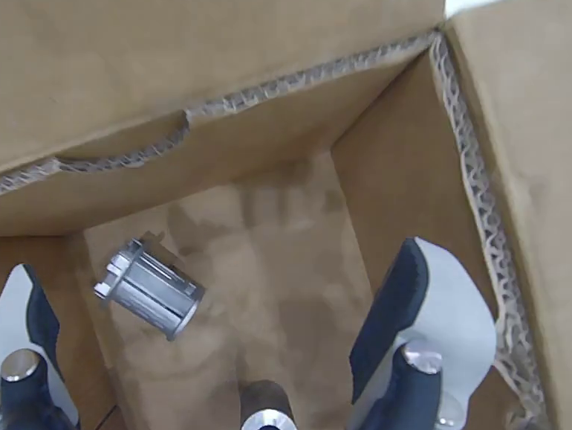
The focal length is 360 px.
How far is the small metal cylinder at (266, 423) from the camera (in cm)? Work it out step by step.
Physical span ~ 3.4 cm
Edges: (241, 423), (294, 423)
Apparent span = 294 - 241 = 53 px
Distance = focal length * physical span / apparent span = 360 * 3.4 / 53 = 23.1 cm
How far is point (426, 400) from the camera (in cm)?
6.5
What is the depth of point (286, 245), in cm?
27.3
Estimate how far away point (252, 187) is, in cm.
27.1
